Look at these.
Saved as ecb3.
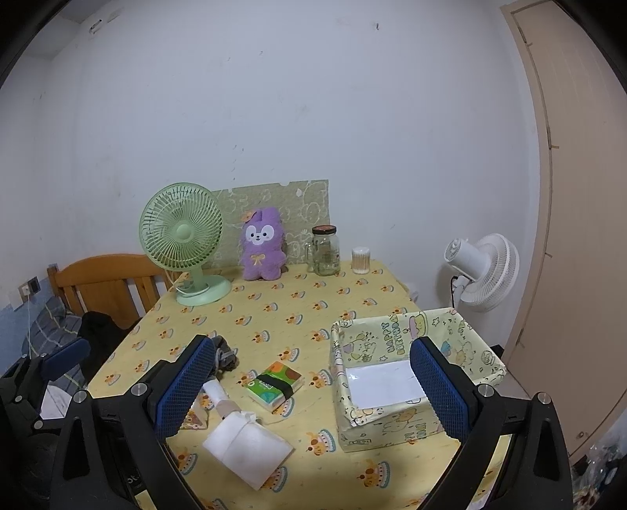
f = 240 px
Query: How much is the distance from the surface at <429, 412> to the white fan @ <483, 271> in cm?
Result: 67.5 centimeters.
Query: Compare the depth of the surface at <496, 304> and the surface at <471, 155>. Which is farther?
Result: The surface at <471, 155>.
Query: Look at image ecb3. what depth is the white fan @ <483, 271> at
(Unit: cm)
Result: 66.9 centimeters.
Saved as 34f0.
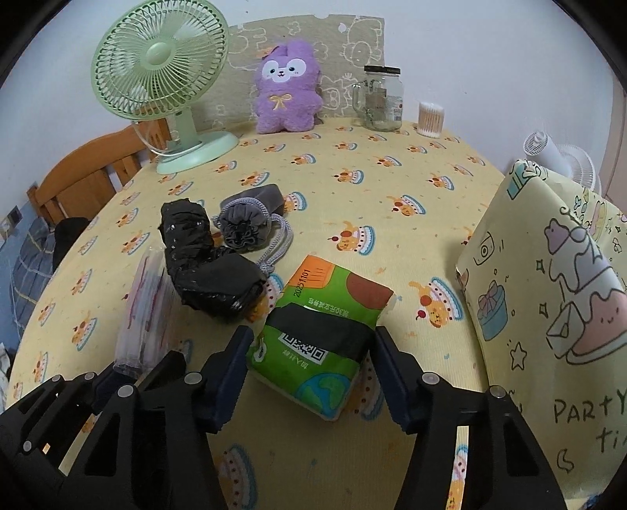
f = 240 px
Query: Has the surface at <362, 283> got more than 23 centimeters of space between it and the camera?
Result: No.
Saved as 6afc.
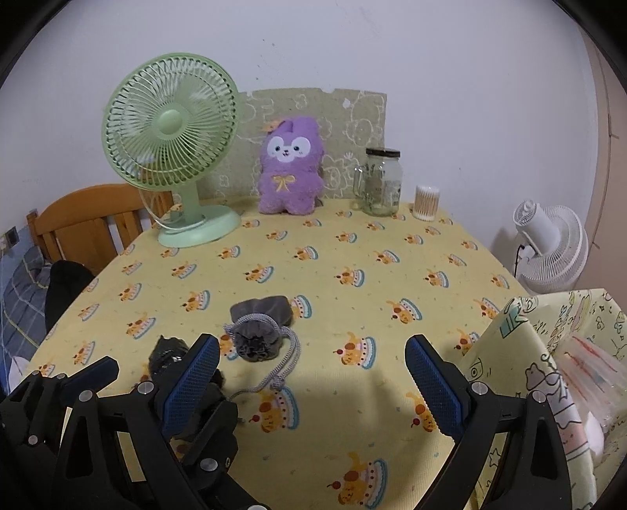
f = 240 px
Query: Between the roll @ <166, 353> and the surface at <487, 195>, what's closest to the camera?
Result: The roll @ <166, 353>.
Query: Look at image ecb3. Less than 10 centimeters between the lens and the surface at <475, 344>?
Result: No.
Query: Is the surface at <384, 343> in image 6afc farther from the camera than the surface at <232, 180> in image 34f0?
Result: No.
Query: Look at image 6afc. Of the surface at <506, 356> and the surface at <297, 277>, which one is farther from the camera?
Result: The surface at <297, 277>.
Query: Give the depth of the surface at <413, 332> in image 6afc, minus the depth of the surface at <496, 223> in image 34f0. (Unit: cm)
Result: 12.1 centimeters.
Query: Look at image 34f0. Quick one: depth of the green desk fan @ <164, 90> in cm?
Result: 22.5 centimeters.
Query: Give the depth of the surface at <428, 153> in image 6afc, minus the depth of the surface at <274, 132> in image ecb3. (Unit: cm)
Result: -15.8 centimeters.
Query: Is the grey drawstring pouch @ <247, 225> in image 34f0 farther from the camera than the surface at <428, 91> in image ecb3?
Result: No.
